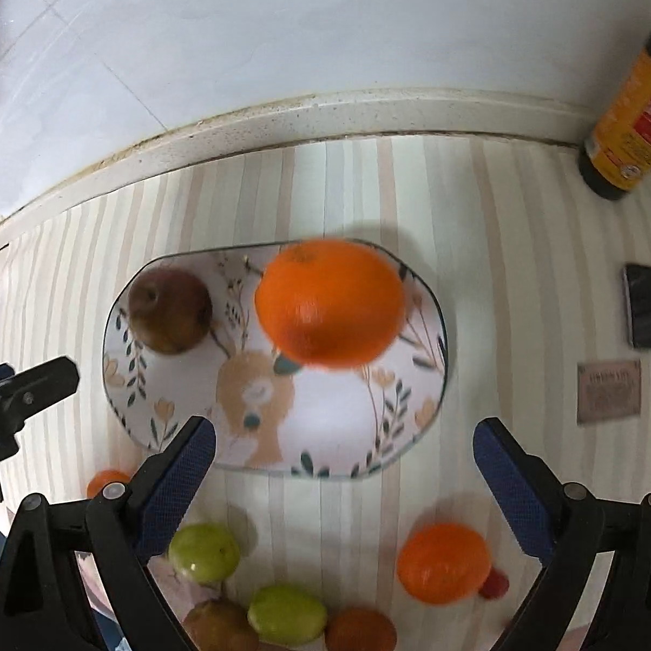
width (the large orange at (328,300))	0.082 meters.
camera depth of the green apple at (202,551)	0.184 meters.
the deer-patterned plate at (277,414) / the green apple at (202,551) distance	0.121 meters.
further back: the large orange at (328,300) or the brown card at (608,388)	The brown card.
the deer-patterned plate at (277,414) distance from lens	0.226 meters.
